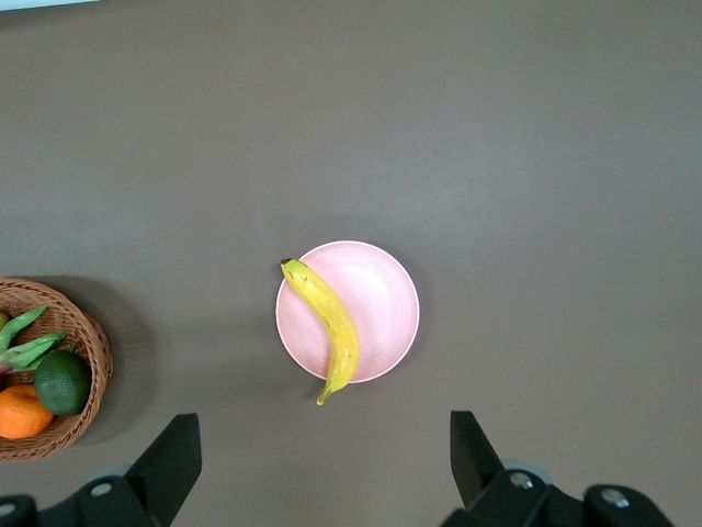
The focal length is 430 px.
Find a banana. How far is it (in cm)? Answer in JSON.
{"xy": [308, 284], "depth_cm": 55.3}
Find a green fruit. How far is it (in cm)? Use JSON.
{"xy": [61, 378], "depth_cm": 54.5}
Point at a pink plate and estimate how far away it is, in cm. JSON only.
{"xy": [374, 286], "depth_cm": 59.9}
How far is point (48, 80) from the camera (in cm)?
60.1
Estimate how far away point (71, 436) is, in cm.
55.9
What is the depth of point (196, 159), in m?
0.60
